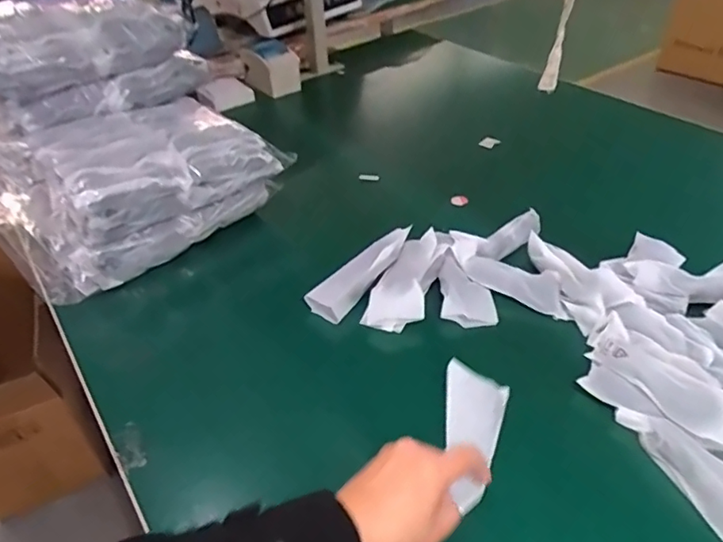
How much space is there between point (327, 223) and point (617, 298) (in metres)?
0.453

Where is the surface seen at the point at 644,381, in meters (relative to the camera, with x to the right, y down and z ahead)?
(0.257, 0.100, 0.507)

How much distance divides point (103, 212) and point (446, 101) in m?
0.923

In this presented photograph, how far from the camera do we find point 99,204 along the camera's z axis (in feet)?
2.037

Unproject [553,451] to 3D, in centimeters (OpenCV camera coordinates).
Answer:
(21.0, 19.7, 60.9)

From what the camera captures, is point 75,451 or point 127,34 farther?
point 75,451

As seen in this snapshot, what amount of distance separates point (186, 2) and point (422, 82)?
1.778ft

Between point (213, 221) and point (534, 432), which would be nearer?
point (534, 432)

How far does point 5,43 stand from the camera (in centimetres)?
66.3

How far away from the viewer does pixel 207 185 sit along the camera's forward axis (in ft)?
2.274

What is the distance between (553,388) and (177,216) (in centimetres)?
48.7

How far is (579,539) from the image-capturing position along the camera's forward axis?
0.593 meters

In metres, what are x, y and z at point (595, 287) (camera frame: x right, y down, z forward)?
(0.250, 0.017, 0.595)

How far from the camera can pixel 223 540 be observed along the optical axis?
0.335m

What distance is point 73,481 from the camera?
4.473ft

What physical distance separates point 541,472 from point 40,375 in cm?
94.7

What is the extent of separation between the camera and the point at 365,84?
1259mm

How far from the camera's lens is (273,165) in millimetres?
737

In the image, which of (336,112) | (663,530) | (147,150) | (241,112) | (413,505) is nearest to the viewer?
(413,505)

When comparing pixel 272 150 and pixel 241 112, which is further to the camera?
pixel 241 112

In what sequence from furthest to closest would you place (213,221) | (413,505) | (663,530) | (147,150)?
1. (213,221)
2. (147,150)
3. (663,530)
4. (413,505)

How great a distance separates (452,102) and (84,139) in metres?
0.884

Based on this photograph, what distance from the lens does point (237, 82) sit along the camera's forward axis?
1108 mm
